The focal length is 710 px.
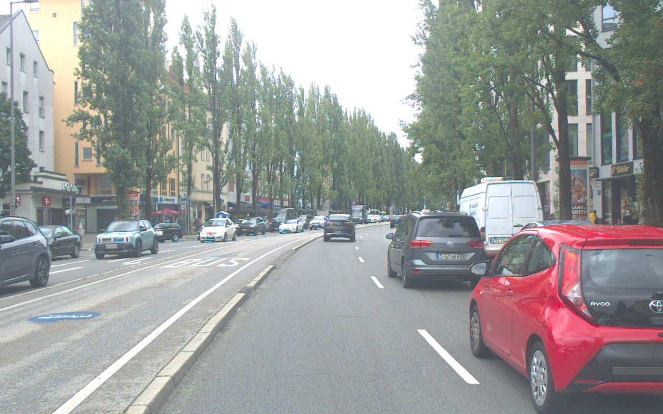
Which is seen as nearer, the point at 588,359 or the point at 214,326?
the point at 588,359

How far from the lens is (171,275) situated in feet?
55.6

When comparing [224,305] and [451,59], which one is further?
[451,59]

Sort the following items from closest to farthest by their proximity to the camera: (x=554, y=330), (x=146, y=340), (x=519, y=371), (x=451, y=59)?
1. (x=554, y=330)
2. (x=519, y=371)
3. (x=146, y=340)
4. (x=451, y=59)

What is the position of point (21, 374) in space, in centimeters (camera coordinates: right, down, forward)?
(-277, 143, 628)

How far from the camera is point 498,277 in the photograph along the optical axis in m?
7.22

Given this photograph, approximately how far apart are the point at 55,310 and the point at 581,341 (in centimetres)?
817

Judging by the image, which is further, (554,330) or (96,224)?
(96,224)

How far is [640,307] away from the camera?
4.79 meters

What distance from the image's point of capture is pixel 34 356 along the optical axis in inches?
278

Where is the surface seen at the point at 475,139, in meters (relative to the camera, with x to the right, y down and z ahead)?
(7.40, -3.32, 36.41)

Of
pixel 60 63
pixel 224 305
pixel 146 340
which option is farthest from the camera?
pixel 60 63

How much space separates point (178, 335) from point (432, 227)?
7646mm

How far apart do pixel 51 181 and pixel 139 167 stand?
10.3 metres

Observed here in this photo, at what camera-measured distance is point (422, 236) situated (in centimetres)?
1489

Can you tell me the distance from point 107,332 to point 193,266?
11.6 metres

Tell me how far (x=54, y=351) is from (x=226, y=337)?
2.06m

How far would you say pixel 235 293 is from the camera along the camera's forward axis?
12853 millimetres

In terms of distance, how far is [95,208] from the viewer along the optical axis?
76.5 meters

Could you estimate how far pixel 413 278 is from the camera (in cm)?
1508

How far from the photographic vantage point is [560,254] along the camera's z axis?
573cm

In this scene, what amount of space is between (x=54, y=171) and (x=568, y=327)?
73.3 m

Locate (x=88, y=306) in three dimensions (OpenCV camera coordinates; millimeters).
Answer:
(-3809, 1495, 11021)
